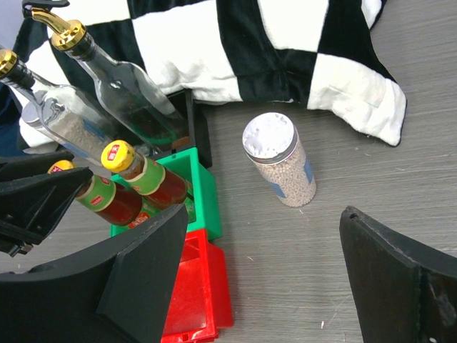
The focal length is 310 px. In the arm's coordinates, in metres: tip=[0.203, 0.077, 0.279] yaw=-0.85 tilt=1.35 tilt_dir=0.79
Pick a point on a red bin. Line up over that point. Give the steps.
Red bin: at (206, 312)
Where the gripper would land: (327, 285)
Offset right in the picture ≈ -0.123 m
Offset up in the picture ≈ -0.033 m
Picture right, in the arm's axes = (cos(yaw), sin(yaw)) = (cos(-0.85), sin(-0.85)) = (0.660, -0.751)
Picture up, in the arm's axes = (-sin(yaw), cos(yaw)) = (0.751, 0.660)
Move = offset right × picture right + offset up × picture up = -0.123 × (0.660, -0.751) + (-0.033) × (0.751, 0.660) = (-0.106, 0.071) m
New position = tip + move = (0.203, 0.077) + (-0.106, 0.071) = (0.097, 0.148) m
Distance to move = √((-0.106)² + 0.071²) = 0.128 m
Already lined up (within 0.02 m)? 0.128 ≥ 0.02, so no
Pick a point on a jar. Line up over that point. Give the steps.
Jar: at (273, 146)
Where the gripper would land: (327, 285)
Offset right in the picture ≈ -0.027 m
Offset up in the picture ≈ 0.115 m
Picture right, in the arm's axes = (cos(yaw), sin(yaw)) = (cos(-0.85), sin(-0.85)) = (0.660, -0.751)
Picture up, in the arm's axes = (-sin(yaw), cos(yaw)) = (0.751, 0.660)
Move = offset right × picture right + offset up × picture up = -0.027 × (0.660, -0.751) + 0.115 × (0.751, 0.660) = (0.069, 0.096) m
New position = tip + move = (0.203, 0.077) + (0.069, 0.096) = (0.272, 0.173) m
Distance to move = √(0.069² + 0.096²) = 0.118 m
Already lined up (within 0.02 m)? 0.118 ≥ 0.02, so no
